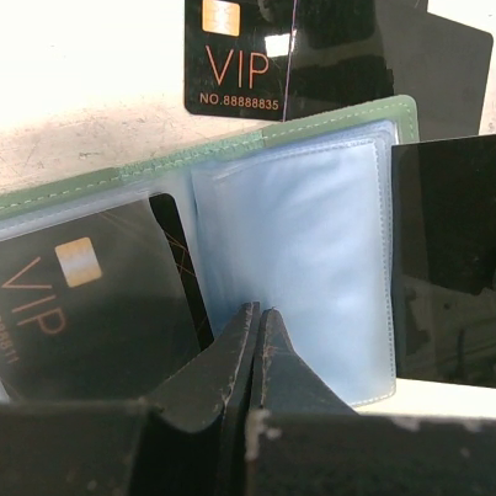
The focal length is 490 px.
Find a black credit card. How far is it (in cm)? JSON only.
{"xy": [469, 245], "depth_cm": 14.8}
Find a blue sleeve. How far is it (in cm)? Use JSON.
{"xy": [303, 234], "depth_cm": 14.7}
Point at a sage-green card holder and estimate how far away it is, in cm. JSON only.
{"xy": [33, 203], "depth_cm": 11.7}
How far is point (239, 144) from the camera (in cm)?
14.0
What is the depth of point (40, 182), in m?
0.120
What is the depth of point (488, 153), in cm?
13.9
